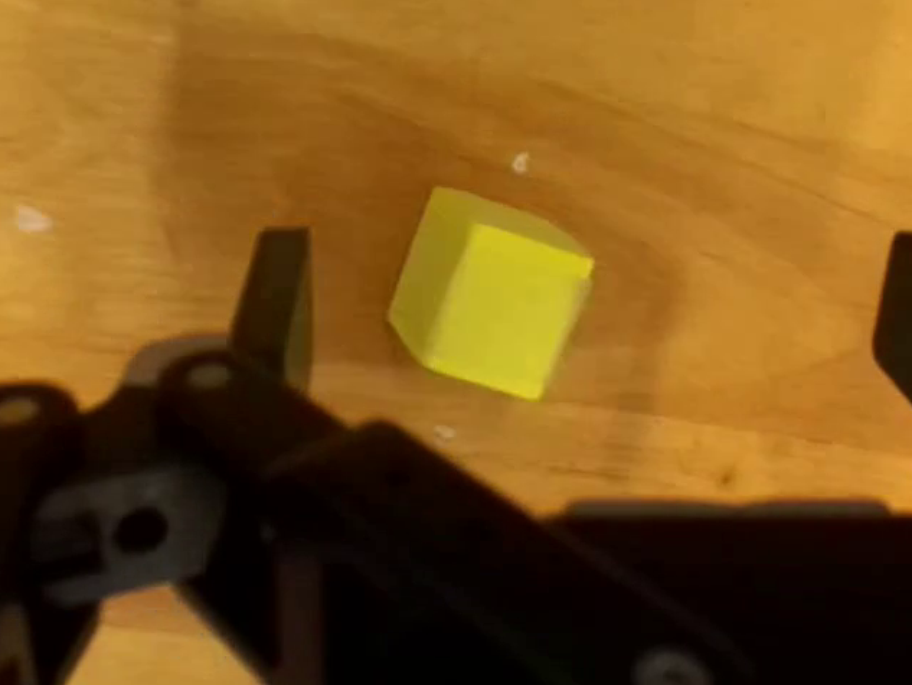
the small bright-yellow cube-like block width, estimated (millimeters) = 41
